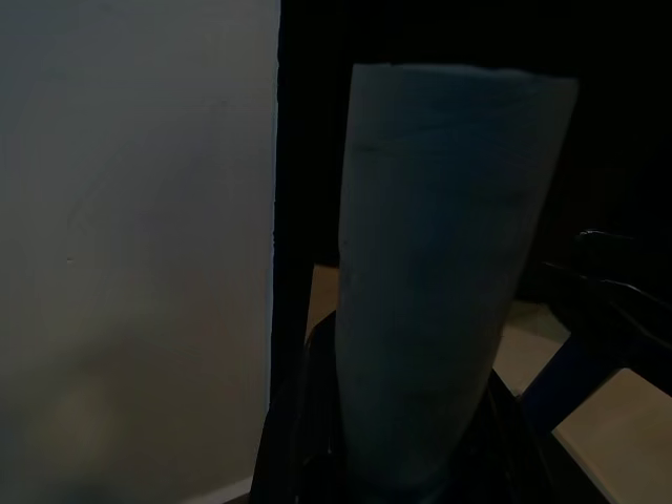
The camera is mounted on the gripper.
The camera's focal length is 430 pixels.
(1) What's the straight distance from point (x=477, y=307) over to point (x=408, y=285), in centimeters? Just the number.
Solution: 1.0
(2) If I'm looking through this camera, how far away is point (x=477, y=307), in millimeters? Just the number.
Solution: 58
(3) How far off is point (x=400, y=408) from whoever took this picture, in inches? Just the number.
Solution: 2.5
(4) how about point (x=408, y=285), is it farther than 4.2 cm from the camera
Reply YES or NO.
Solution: YES
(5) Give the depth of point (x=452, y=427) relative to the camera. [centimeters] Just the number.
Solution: 6.4
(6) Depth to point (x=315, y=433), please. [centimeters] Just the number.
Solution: 6.6
